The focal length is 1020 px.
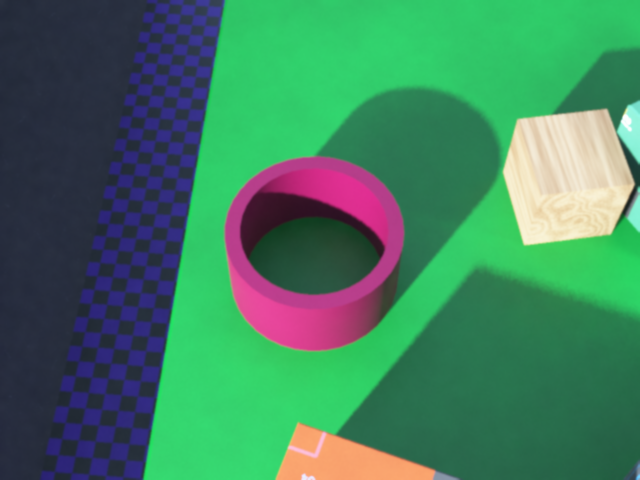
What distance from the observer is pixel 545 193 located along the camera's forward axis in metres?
0.53

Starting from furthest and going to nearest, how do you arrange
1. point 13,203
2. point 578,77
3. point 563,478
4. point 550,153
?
point 13,203 → point 578,77 → point 550,153 → point 563,478

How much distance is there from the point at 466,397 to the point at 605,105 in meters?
0.22

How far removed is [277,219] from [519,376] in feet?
0.52

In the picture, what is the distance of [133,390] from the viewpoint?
1502mm

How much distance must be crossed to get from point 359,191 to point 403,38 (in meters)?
0.15

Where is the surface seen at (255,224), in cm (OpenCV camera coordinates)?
(-3.5, -0.8, 55.6)

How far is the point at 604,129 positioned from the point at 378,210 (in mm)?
132

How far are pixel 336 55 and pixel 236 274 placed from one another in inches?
7.69

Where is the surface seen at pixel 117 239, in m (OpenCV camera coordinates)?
(-0.325, -0.001, 1.636)

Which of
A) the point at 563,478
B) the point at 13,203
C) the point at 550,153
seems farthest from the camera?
the point at 13,203

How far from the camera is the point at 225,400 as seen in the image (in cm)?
52.4

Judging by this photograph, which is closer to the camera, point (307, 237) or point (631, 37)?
point (307, 237)

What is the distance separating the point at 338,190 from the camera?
1.819 ft

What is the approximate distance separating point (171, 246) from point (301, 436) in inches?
47.89

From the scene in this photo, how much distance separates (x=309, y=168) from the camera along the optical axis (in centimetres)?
54.1

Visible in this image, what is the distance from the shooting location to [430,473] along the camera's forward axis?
0.43m

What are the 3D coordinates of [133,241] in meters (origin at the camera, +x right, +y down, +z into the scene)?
(-0.299, 0.002, 1.635)

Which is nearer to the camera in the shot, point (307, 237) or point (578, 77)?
point (307, 237)

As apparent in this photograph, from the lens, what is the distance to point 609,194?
539mm

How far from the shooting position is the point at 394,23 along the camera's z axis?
0.66m

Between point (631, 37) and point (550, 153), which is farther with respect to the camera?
point (631, 37)

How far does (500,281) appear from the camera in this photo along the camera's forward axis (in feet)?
1.84
